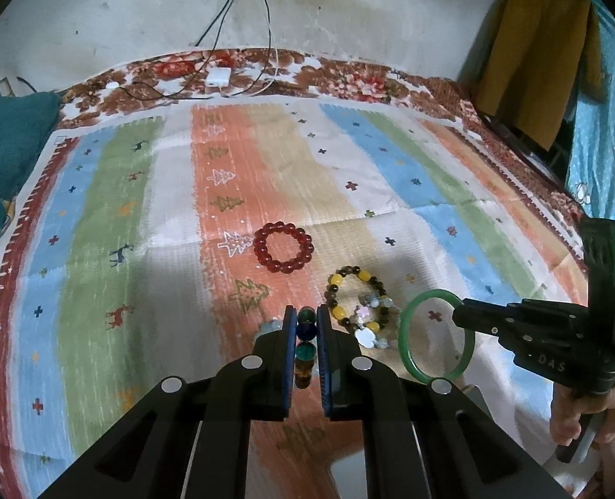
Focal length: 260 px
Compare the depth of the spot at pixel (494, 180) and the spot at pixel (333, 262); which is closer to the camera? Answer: The spot at pixel (333, 262) is nearer the lens.
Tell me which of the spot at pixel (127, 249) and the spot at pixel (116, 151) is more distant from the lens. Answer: Farther: the spot at pixel (116, 151)
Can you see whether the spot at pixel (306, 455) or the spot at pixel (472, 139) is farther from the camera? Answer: Looks like the spot at pixel (472, 139).
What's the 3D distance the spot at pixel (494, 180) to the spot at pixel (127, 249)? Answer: It comes to 0.853 m.
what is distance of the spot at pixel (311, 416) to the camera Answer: Approximately 0.187 m.
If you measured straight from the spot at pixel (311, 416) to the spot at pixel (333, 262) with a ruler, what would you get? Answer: Straight line: 0.172 m.
